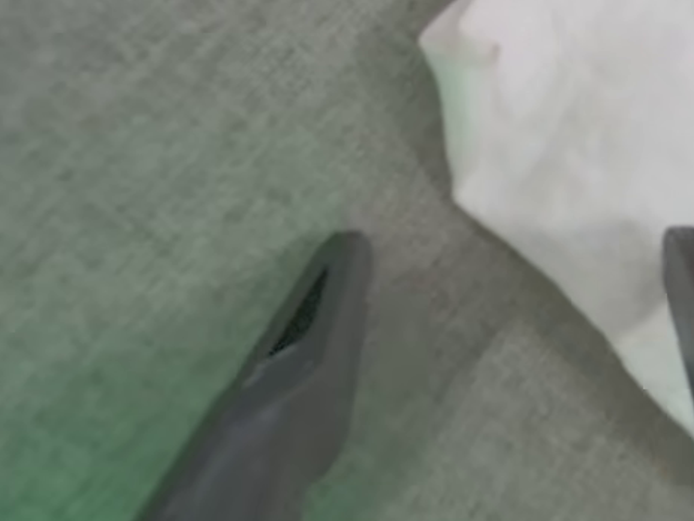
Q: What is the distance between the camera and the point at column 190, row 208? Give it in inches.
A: The point at column 190, row 208 sits about 4.0 inches away.
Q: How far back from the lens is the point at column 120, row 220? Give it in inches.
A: Close to 3.9 inches.
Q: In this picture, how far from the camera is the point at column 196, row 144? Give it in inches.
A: Maybe 3.9 inches.
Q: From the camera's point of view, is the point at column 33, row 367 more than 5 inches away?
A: No
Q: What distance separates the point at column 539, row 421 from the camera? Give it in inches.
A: Depth: 4.5 inches.
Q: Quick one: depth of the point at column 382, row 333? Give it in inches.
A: Roughly 4.2 inches.
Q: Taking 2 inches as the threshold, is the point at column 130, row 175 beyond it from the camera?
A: Yes
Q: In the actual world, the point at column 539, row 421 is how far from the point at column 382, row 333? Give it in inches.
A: It comes to 1.1 inches.
